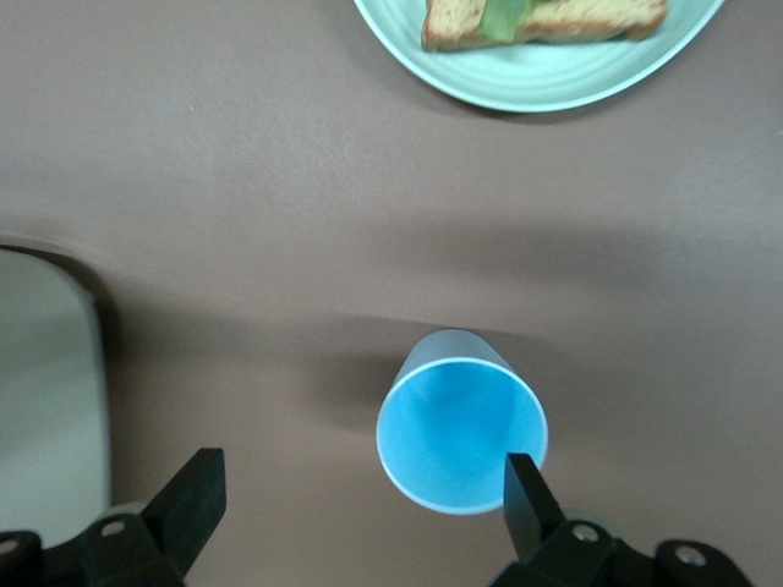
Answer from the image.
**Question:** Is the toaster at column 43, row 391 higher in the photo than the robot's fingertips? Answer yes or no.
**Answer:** yes

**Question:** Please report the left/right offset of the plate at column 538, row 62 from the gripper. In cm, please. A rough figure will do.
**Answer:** right: 9 cm

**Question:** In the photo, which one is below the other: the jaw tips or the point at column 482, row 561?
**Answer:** the point at column 482, row 561

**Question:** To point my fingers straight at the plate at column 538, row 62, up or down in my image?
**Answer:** up

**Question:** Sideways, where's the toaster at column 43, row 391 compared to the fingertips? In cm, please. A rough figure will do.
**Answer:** left: 17 cm

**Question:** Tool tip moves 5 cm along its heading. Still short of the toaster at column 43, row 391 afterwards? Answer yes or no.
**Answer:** yes

